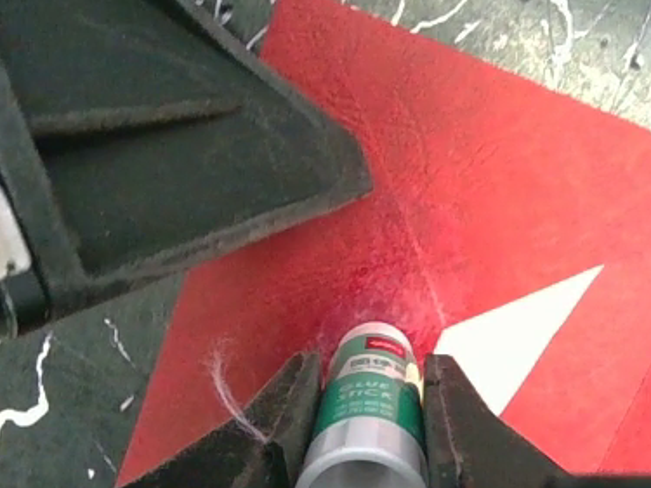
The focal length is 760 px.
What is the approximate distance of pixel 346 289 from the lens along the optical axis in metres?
0.172

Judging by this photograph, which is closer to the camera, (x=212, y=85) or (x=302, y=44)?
(x=212, y=85)

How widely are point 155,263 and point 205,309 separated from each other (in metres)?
0.068

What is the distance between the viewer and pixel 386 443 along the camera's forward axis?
0.106 meters

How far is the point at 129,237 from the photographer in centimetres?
11.9

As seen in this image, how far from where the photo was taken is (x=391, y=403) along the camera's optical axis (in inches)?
4.74

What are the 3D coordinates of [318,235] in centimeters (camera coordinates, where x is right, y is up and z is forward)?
(-0.1, 0.2, 17.1)

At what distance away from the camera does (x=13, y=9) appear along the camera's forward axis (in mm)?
114

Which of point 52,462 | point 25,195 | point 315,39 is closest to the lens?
point 25,195

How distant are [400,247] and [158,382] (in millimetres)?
66

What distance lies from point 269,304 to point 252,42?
0.190 ft

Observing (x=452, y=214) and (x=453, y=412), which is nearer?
(x=453, y=412)

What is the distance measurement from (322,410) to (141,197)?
0.045 metres

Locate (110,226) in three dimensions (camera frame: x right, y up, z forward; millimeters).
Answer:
(-32, 2, 118)

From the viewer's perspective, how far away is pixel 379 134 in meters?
0.166

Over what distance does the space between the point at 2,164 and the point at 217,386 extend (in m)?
0.096

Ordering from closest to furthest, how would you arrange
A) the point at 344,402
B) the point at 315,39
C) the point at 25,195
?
the point at 25,195, the point at 344,402, the point at 315,39

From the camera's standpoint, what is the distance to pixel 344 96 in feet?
0.544

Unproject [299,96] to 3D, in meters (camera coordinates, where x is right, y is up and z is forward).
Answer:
(-0.005, 0.028, 0.149)

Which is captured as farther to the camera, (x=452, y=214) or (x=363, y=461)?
(x=452, y=214)

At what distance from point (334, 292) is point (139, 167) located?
0.062 meters

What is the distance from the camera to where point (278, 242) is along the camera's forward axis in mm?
173

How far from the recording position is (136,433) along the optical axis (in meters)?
0.187
